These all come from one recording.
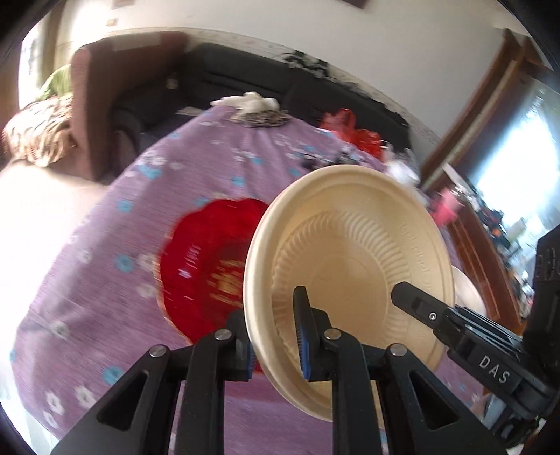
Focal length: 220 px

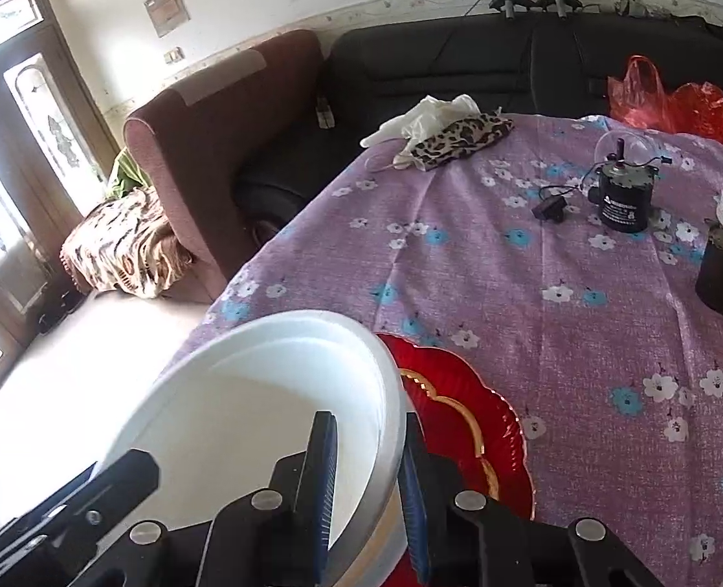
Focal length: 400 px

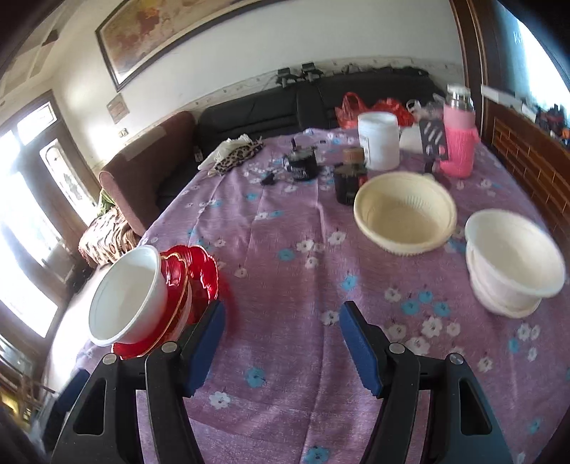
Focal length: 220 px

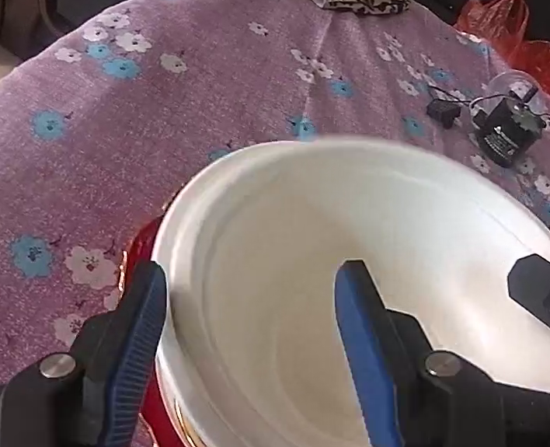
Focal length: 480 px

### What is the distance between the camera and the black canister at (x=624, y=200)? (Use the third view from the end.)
31.2 cm

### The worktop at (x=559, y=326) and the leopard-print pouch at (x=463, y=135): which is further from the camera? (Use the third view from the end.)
the leopard-print pouch

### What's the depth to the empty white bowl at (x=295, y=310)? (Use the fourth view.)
16.2 cm

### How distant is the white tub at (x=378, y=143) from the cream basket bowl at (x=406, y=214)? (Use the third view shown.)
15.7 cm

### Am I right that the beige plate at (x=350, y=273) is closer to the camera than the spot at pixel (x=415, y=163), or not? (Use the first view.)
yep

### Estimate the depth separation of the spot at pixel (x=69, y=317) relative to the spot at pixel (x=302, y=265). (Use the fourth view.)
3.9 cm

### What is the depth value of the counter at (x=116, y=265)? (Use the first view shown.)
19.1 cm

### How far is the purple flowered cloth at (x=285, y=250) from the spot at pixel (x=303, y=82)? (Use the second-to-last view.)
141.1 cm

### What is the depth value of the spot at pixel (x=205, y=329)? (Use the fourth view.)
12.2 cm

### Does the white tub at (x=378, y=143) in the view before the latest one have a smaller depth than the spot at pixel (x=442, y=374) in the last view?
nope

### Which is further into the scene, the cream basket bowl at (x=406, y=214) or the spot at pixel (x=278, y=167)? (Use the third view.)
the spot at pixel (x=278, y=167)

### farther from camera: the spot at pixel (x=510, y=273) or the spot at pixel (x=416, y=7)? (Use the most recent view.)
the spot at pixel (x=416, y=7)

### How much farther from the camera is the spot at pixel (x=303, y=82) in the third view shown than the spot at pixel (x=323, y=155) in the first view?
63.4 cm

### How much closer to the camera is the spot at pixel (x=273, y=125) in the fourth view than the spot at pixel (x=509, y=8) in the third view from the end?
73.2 cm

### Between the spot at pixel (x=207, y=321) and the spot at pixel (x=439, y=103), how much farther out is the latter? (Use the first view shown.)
100.8 cm

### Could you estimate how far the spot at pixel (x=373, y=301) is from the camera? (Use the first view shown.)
14.4 cm

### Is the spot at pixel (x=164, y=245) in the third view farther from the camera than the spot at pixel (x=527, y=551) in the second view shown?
yep

